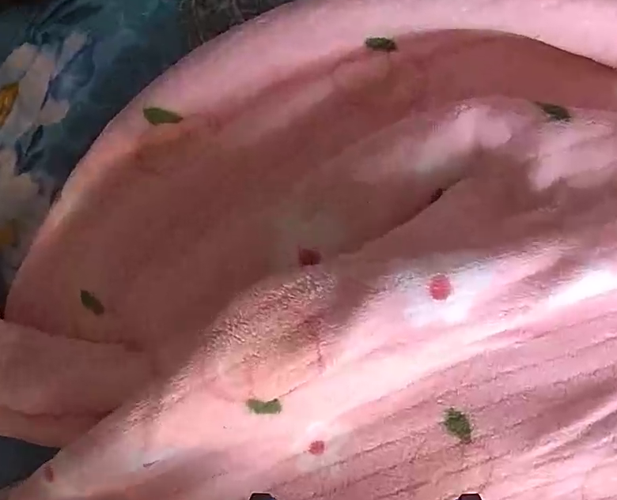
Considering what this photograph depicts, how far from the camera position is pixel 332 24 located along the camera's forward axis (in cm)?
19.4

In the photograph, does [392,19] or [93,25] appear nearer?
[392,19]

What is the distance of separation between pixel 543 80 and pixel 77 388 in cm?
26.2

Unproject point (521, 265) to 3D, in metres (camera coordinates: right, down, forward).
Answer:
(0.075, 0.003, 0.162)

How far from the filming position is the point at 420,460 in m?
0.210

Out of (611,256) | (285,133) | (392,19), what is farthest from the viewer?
(285,133)

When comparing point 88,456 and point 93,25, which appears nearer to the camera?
point 88,456

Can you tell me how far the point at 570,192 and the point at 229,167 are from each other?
0.150m

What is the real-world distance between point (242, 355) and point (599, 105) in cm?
18.5

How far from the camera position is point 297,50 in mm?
206

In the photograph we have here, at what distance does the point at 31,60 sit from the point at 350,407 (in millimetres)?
296

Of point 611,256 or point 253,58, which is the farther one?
point 253,58

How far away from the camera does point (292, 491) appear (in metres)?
0.225

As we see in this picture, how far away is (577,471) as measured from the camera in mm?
192

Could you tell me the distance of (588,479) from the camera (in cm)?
19.1

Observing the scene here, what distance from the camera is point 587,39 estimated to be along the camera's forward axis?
17.7 cm

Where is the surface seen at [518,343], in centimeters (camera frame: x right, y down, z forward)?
(9.4, 3.9, 20.1)

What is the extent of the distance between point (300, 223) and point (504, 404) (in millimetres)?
123

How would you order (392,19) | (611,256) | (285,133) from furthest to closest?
(285,133) > (392,19) > (611,256)

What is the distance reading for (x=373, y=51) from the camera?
0.694 ft

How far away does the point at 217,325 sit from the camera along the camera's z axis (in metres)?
0.171

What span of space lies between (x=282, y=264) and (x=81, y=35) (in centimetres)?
20.5

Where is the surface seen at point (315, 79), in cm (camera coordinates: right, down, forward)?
(0.1, -8.1, 21.9)
